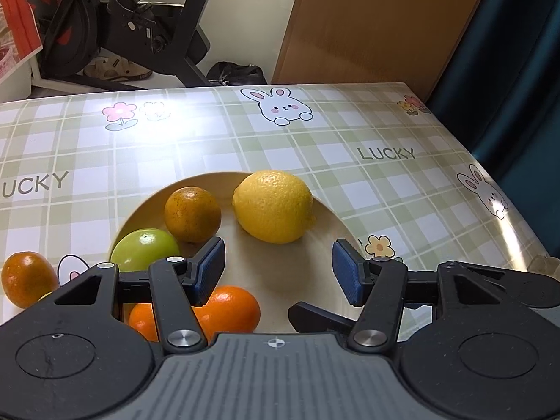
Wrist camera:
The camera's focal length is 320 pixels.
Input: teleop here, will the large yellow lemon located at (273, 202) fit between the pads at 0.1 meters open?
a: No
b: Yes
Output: b
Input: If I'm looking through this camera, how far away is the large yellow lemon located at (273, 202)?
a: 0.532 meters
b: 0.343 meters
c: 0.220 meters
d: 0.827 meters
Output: c
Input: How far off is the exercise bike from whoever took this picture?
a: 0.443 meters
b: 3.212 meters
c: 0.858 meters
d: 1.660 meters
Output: c
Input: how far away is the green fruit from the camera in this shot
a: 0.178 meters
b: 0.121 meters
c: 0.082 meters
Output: a
